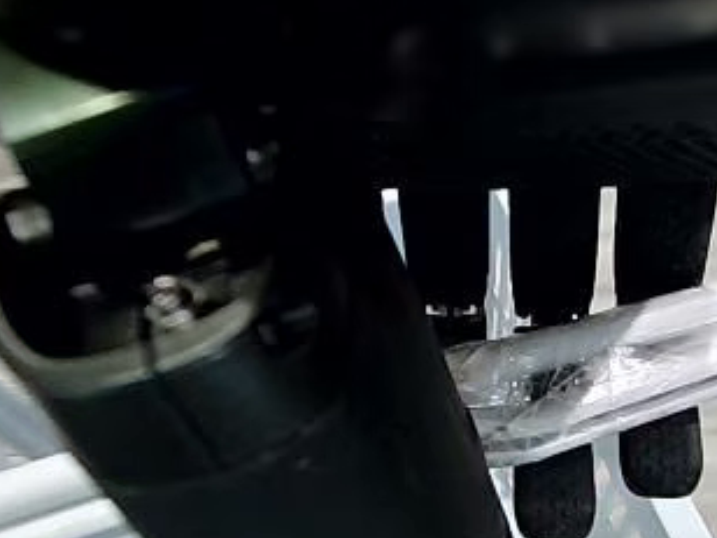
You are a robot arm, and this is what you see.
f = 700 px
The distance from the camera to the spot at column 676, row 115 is 6.0 cm.
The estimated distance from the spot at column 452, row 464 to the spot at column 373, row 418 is 1.3 cm.
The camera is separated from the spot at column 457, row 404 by 7.2 cm.
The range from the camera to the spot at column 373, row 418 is 6.1 cm.
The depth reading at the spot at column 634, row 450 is 11.5 cm.
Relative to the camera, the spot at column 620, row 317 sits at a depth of 10.3 cm.
